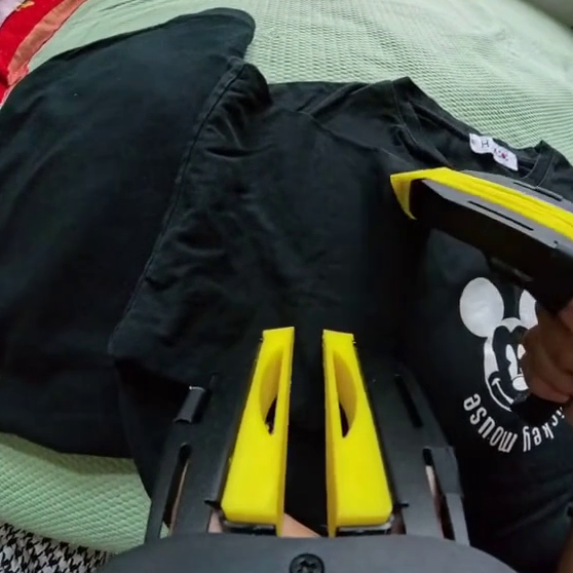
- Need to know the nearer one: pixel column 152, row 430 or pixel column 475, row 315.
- pixel column 152, row 430
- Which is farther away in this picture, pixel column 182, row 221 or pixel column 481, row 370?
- pixel column 481, row 370
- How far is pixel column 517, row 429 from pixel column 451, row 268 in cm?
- about 19.0 cm
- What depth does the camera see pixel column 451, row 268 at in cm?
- about 26.3 cm
